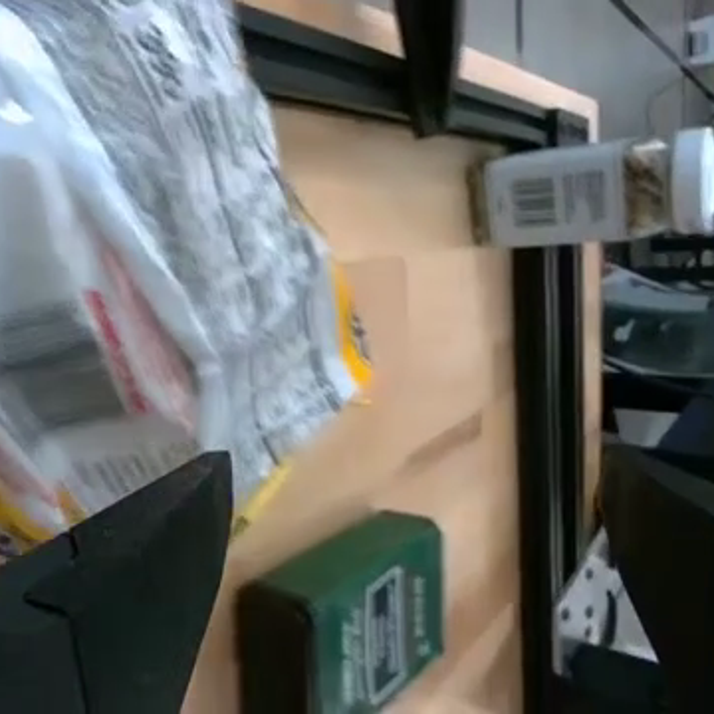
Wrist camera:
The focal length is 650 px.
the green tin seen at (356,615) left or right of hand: left
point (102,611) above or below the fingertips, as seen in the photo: below
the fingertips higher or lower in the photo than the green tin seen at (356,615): higher
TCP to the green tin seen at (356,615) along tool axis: 72 millimetres
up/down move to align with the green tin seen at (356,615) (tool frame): down 93 millimetres
